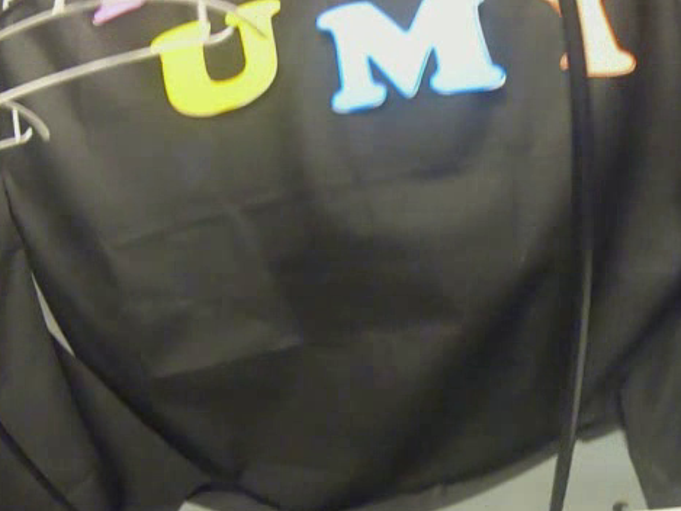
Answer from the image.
Input: Is point <542, 456> nearer than 200 centimetres to the camera or not?
Output: yes
Input: Range to point <173, 336>? A rough figure will do. Write numbers in words.
Output: one hundred eleven centimetres
Input: how far away is point <526, 434> from point <173, 336>
A rough figure will do. Write numbers in words.
Output: ninety-nine centimetres
Input: Can you tell how far point <109, 395> is from the camera? A rough figure will do. Write numbers in words.
Output: one hundred eighteen centimetres
Input: Depth estimate for point <264, 128>, please. A rough figure will do. Write numbers in words.
Output: one hundred three centimetres
